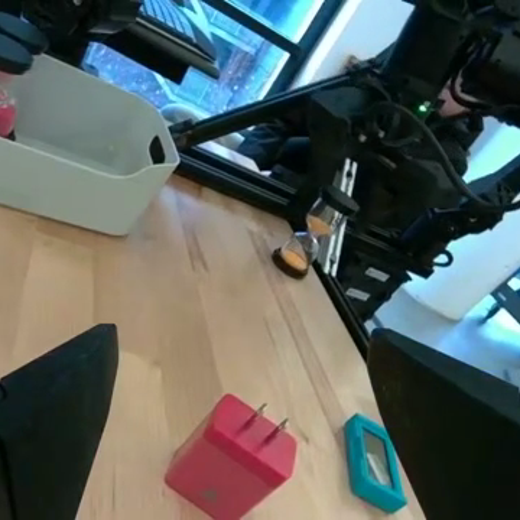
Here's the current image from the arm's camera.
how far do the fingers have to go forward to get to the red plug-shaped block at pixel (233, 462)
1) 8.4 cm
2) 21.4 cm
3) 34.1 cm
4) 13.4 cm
1)
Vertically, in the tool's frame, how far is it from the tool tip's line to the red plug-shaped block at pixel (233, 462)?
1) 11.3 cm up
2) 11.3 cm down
2)
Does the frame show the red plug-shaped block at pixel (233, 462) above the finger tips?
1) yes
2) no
2)
